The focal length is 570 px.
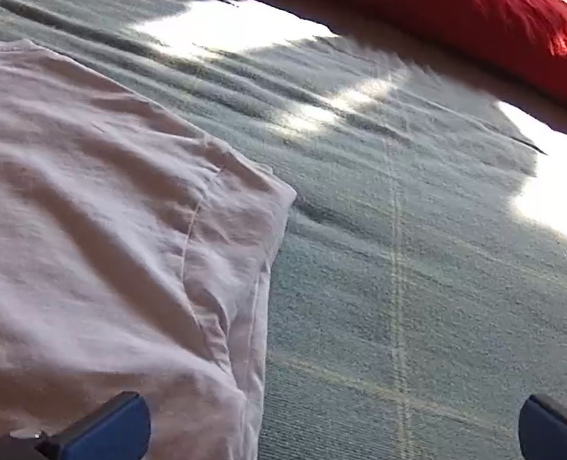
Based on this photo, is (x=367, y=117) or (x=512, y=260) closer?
(x=512, y=260)

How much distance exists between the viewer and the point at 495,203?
45.4 centimetres

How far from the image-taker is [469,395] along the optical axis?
0.893 ft

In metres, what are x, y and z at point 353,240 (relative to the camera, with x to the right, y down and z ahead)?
(0.041, 0.006, 0.336)

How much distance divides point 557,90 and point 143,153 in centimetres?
71.9

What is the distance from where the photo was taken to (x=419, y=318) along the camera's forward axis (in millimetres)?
305

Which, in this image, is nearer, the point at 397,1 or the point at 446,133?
the point at 446,133

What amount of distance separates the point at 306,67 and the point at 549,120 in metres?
0.399

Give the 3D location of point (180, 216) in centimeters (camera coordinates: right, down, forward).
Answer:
(-4.6, -0.6, 25.3)

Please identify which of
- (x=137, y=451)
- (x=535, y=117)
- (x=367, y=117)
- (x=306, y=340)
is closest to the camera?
(x=137, y=451)

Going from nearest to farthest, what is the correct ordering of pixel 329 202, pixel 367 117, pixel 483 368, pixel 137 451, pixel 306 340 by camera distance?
pixel 137 451, pixel 306 340, pixel 483 368, pixel 329 202, pixel 367 117

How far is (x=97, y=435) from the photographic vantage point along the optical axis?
11.0 cm

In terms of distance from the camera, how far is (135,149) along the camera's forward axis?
0.273m

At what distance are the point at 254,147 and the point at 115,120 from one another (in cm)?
10.6

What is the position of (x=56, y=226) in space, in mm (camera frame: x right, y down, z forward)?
(-93, -2, 221)

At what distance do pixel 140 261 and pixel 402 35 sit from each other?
2.048 ft

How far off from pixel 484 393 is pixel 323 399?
99mm

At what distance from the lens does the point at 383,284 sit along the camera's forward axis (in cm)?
31.5

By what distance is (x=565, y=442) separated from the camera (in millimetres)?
107

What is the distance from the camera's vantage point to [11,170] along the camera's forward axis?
9.24 inches

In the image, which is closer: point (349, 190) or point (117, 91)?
point (117, 91)

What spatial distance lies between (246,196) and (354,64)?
35.4 centimetres

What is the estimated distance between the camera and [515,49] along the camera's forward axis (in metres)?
0.744
